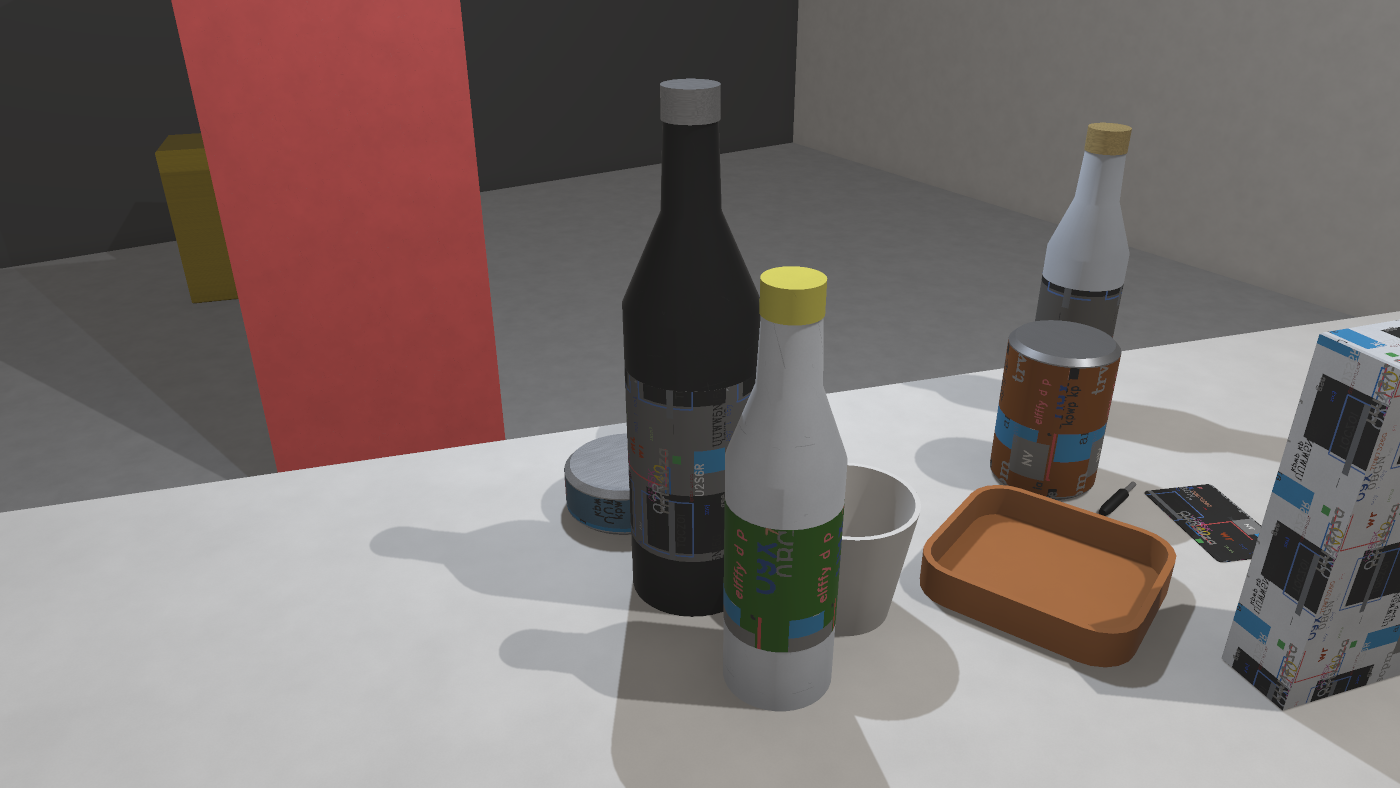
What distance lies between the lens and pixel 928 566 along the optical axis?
1.985ft

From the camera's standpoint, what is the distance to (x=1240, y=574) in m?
0.63

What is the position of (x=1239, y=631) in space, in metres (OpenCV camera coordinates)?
(0.294, 0.130, 0.546)

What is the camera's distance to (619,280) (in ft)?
10.60

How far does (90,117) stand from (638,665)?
3.57 meters

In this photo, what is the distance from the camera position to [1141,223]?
345.9cm

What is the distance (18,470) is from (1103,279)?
230.7cm

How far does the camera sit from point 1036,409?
2.231ft

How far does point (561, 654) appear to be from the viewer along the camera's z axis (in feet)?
1.86

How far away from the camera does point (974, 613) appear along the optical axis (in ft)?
1.94

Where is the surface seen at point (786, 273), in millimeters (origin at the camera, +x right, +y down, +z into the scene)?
(39, -55, 455)

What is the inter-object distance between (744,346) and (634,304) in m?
0.06

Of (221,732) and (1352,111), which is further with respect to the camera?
(1352,111)

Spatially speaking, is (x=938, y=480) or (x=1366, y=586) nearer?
(x=1366, y=586)

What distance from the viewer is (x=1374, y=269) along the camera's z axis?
2871 mm

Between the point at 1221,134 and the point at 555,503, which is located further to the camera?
the point at 1221,134

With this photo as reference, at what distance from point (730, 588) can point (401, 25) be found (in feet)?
4.93
